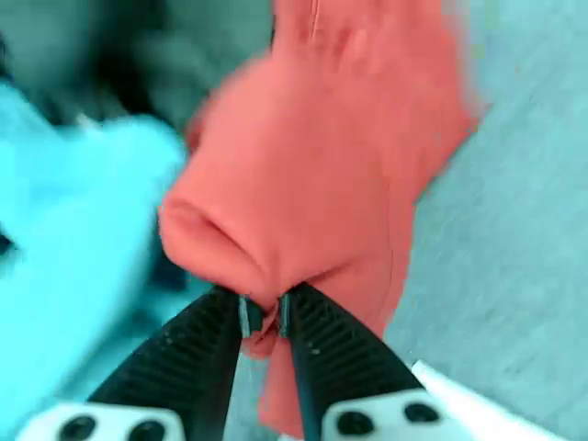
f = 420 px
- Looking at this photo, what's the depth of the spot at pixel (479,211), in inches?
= 10
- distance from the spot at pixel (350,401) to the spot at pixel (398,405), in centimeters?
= 1
